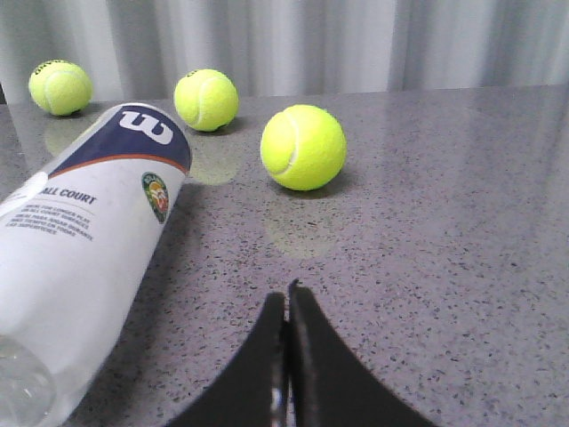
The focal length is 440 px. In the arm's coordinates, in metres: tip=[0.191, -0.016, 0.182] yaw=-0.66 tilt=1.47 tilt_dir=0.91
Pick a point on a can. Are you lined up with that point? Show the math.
Can: pixel (84, 268)
Where the gripper would land if it went straight down: below the image
Gap right in the image: about -0.080 m
Gap up in the image: about 0.053 m
Image right, in the arm's axes = (cos(yaw), sin(yaw)) = (cos(-0.66), sin(-0.66)) = (0.790, -0.613)
Image up, in the arm's axes = (-sin(yaw), cos(yaw)) = (0.613, 0.790)
Move = gap right * image right + gap up * image up = -0.080 * (0.790, -0.613) + 0.053 * (0.613, 0.790) = (-0.031, 0.091) m
Target = tip + move = (0.191, -0.016) + (-0.031, 0.091) = (0.160, 0.075) m
Distance to move = sqrt((-0.031)^2 + 0.091^2) = 0.096 m
Lined up (within 0.02 m)? 0.096 >= 0.02, so no
